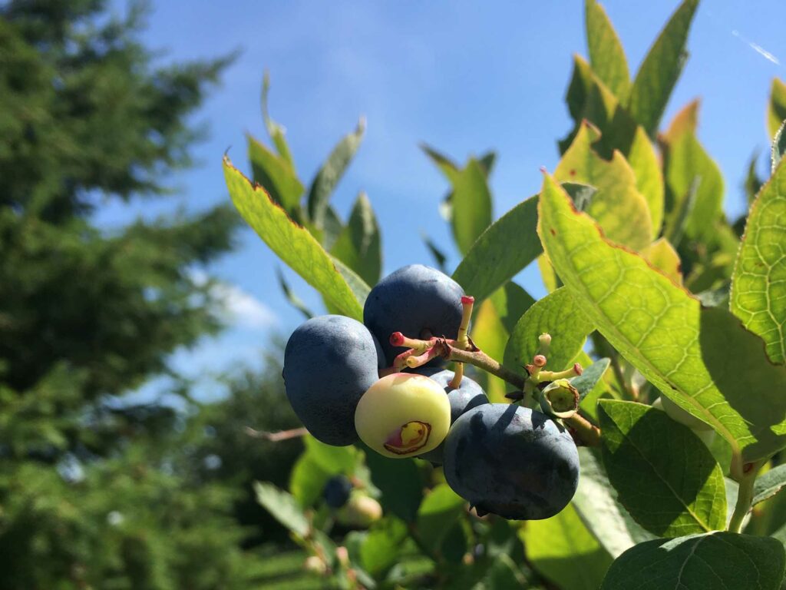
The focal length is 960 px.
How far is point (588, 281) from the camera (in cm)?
9.5
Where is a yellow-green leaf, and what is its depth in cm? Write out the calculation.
Pixel: (292, 242)
Opposite edges: (224, 159), (362, 316)
Size in the image = sqrt((362 - 224)^2 + (316 - 159)^2) = 209 px
Real size ≈ 2.6 cm
Depth = focal length * real size / size in the image = 960 * 2.6 / 209 = 11.9 cm
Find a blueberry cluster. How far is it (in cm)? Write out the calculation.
Pixel: (425, 401)
Opposite edges: (307, 321), (569, 500)
Size in the image = sqrt((569 - 307)^2 + (500 - 321)^2) = 317 px
Real size ≈ 3.8 cm
Depth = focal length * real size / size in the image = 960 * 3.8 / 317 = 11.5 cm
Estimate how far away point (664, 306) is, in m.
0.095
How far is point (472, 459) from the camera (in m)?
0.112
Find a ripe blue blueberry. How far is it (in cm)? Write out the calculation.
Pixel: (511, 462)
Opposite edges: (447, 438), (576, 485)
Size in the image = sqrt((576 - 447)^2 + (485 - 438)^2) = 137 px
Real size ≈ 1.6 cm
Depth = focal length * real size / size in the image = 960 * 1.6 / 137 = 11.2 cm
